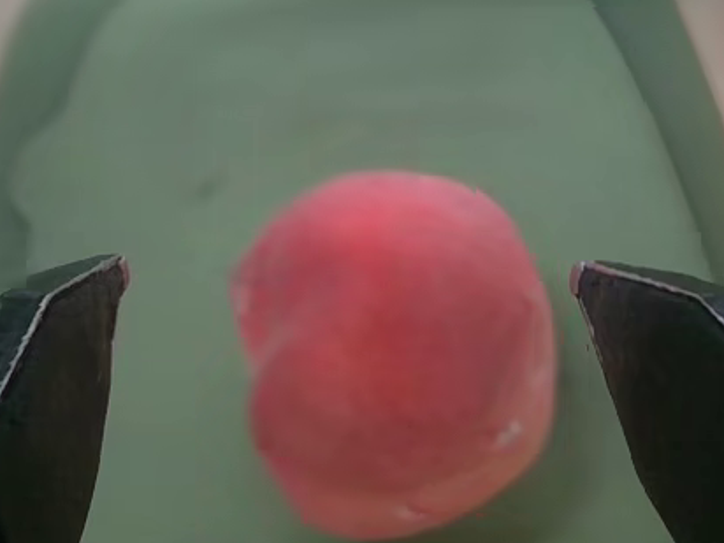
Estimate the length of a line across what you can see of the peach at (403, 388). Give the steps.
Real size ≈ 6.4 cm
Opposite edges: (374, 173), (423, 530)
Apparent size = √((423 − 374)² + (530 − 173)²) = 360 px
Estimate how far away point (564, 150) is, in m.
0.18
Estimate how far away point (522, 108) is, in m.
0.19
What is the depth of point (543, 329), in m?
0.12
